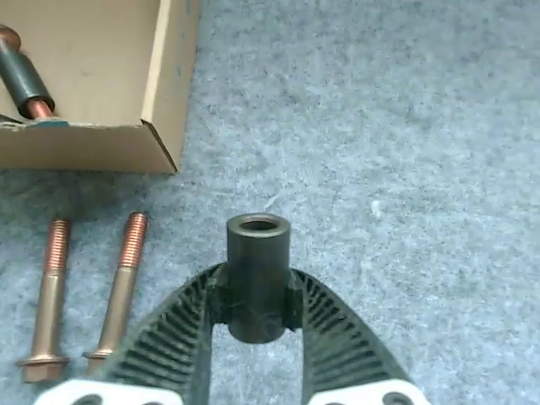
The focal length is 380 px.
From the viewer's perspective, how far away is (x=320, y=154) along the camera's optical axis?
212 millimetres

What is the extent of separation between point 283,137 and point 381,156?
56 mm

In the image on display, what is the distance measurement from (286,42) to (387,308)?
167 millimetres

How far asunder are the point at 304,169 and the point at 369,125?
47 millimetres

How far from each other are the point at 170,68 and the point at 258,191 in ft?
0.245

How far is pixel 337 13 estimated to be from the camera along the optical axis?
0.810ft

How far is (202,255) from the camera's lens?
19.1 cm

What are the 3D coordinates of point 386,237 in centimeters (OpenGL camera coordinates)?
(5.5, -1.8, -19.6)

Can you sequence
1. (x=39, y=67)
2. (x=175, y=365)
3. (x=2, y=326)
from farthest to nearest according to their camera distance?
1. (x=39, y=67)
2. (x=2, y=326)
3. (x=175, y=365)

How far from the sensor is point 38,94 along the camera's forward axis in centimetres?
20.2

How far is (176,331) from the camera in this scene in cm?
9.2

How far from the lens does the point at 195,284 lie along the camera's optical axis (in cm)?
11.1

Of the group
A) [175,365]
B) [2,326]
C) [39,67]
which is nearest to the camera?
[175,365]

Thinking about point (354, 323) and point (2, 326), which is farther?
point (2, 326)

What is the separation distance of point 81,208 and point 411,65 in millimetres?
206

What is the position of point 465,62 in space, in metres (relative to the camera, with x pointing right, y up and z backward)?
(0.114, 0.086, -0.235)

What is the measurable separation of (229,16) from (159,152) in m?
0.116

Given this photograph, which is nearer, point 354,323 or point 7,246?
point 354,323

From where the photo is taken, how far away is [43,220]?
0.196 m

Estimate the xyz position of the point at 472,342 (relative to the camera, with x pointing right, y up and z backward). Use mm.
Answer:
(91, -66, -180)

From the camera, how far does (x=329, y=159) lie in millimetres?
211

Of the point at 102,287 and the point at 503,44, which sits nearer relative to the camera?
the point at 102,287

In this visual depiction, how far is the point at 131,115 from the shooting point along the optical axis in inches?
8.49
